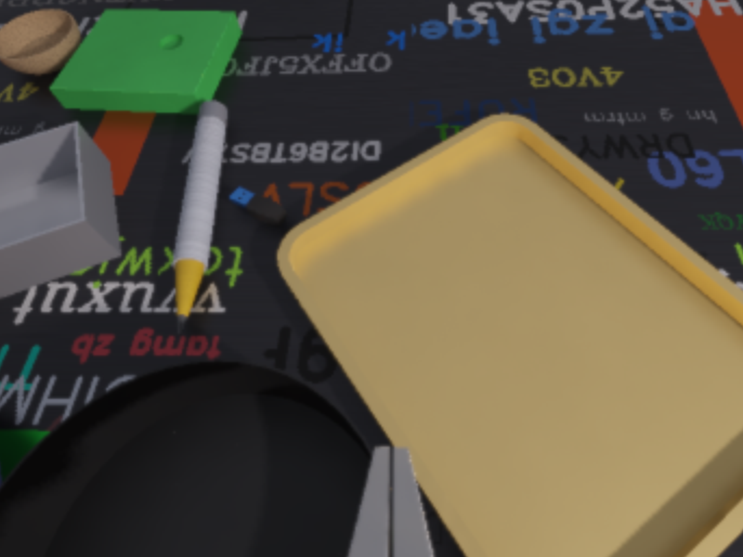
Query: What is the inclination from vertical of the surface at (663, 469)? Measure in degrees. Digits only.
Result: 90
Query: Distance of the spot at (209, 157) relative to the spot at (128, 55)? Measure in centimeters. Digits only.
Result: 11.5
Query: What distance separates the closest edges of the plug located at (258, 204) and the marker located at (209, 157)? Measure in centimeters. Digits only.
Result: 0.8
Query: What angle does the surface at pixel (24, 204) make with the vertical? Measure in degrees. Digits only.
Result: 90
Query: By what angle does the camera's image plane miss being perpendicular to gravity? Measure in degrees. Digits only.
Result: 29
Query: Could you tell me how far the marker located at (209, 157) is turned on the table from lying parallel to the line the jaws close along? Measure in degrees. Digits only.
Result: 85
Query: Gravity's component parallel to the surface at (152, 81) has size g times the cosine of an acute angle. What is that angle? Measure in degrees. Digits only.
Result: 88
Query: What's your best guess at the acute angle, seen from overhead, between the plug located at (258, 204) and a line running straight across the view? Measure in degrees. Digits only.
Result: 31
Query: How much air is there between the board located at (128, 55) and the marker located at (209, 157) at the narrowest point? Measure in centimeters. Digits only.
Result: 0.7
